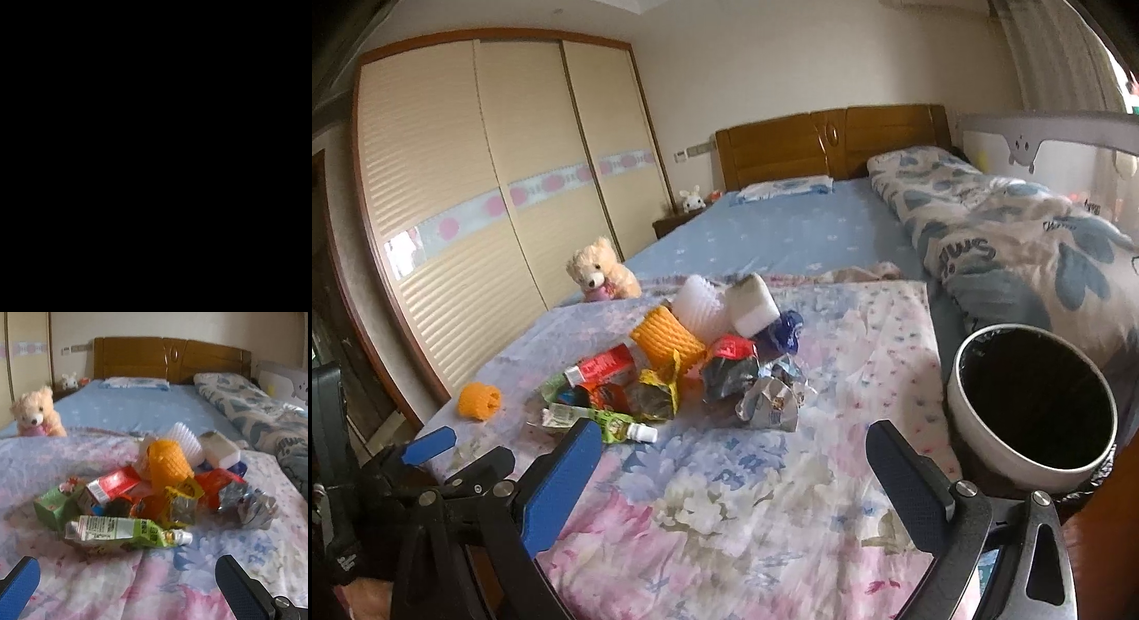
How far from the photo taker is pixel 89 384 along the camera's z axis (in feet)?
6.736

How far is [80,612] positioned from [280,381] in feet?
6.930

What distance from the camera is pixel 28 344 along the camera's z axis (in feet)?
5.616

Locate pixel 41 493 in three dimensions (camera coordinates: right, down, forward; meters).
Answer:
(-0.187, 0.043, 0.322)

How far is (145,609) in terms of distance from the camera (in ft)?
0.547

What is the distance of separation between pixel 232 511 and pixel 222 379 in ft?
6.570

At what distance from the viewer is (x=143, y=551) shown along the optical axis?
233 mm

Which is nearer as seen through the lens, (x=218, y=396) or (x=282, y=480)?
(x=282, y=480)

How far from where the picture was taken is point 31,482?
0.351m

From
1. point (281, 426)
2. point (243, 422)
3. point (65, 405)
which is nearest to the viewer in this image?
point (281, 426)

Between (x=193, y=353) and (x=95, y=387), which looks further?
(x=193, y=353)

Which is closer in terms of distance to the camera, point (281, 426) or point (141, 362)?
point (281, 426)

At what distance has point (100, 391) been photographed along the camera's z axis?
67.53 inches

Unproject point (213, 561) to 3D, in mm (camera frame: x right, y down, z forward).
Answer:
(72, 108, 225)

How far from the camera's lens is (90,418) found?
100.5cm

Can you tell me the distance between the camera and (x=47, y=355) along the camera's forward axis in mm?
2115

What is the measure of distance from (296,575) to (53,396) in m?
2.419

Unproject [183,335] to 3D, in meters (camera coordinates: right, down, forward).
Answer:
(0.372, -1.487, 2.088)

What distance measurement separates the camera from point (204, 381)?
6.417 feet

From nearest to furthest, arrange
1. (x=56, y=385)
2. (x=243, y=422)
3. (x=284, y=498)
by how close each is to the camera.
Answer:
(x=284, y=498), (x=243, y=422), (x=56, y=385)

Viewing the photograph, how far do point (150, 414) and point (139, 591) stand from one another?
101.2cm

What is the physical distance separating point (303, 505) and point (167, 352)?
224.4cm

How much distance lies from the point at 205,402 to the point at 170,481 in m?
1.360
